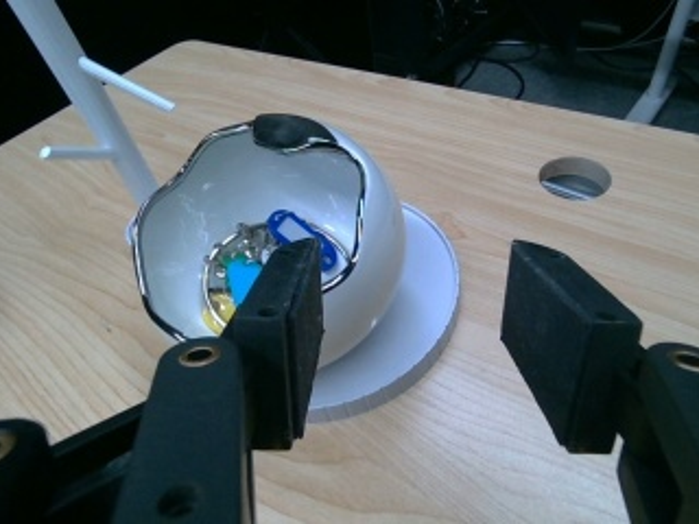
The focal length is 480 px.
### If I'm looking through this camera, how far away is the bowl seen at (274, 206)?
29.3 centimetres

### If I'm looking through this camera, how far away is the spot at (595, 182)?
35.1 centimetres

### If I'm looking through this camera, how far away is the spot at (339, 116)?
44.9 centimetres

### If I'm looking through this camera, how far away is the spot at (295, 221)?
28.6 centimetres

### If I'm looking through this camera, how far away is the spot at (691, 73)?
154.7 centimetres

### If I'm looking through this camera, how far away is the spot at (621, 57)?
164.9 centimetres

